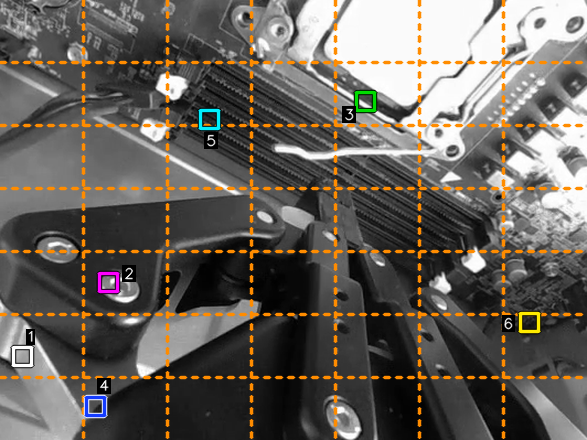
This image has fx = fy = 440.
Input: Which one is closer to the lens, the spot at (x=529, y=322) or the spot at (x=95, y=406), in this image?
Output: spot at (x=95, y=406)
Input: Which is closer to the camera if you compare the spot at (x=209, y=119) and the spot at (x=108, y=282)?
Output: spot at (x=108, y=282)
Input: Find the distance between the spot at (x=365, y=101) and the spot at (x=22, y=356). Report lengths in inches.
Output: 5.4
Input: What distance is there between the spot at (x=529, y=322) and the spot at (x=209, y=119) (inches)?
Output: 7.7
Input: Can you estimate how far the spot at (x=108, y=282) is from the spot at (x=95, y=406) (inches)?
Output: 0.8
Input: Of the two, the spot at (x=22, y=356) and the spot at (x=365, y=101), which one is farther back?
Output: spot at (x=365, y=101)
